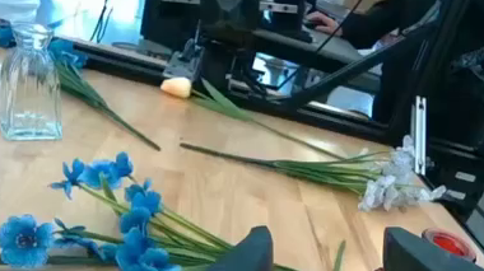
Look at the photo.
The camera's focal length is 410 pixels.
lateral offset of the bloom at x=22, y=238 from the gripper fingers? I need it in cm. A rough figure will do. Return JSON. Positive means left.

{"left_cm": 19}

